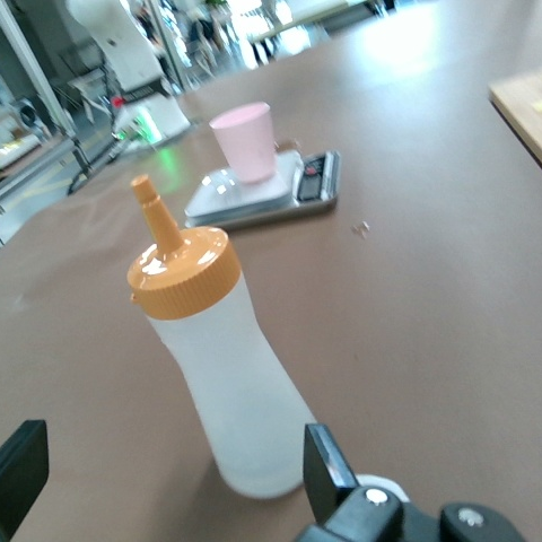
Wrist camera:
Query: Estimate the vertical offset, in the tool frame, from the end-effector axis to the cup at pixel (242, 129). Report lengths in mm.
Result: You'd move 190 mm up.
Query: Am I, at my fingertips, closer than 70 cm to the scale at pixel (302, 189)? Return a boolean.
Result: true
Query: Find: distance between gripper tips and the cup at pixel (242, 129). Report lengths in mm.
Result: It's 435 mm.
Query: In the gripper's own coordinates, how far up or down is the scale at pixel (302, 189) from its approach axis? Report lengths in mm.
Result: The gripper should go 119 mm up.
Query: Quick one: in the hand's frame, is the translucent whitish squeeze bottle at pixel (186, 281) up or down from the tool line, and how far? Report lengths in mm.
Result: You'd move 53 mm up.
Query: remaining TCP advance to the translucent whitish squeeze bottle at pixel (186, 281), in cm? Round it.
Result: Around 3 cm forward.
